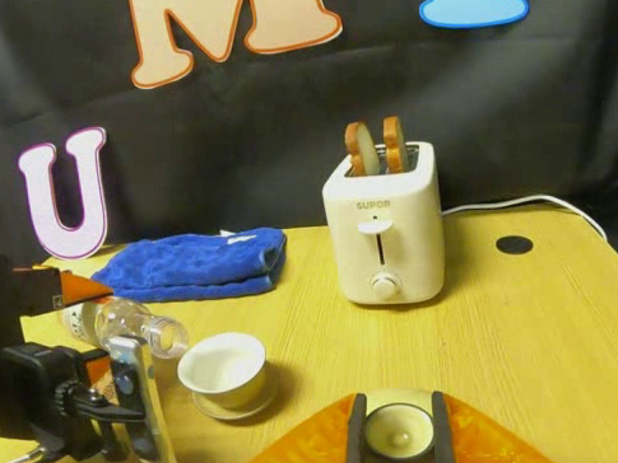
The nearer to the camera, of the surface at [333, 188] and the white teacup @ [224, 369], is the white teacup @ [224, 369].
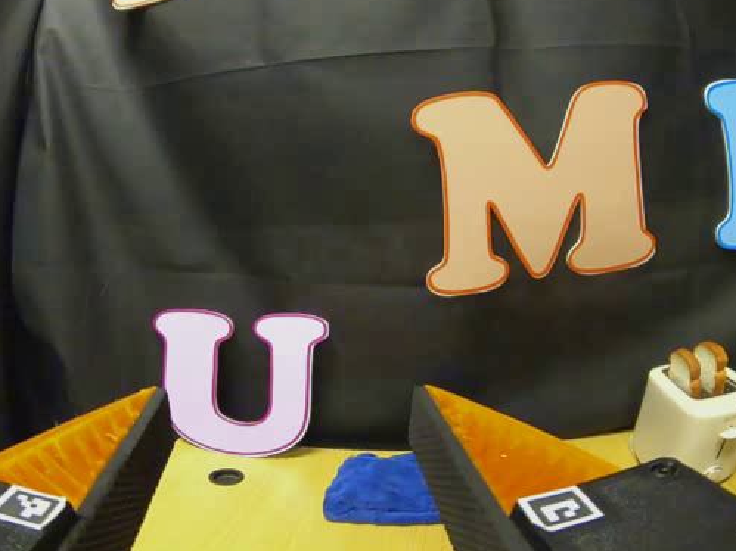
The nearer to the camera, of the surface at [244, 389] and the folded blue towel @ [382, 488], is the folded blue towel @ [382, 488].
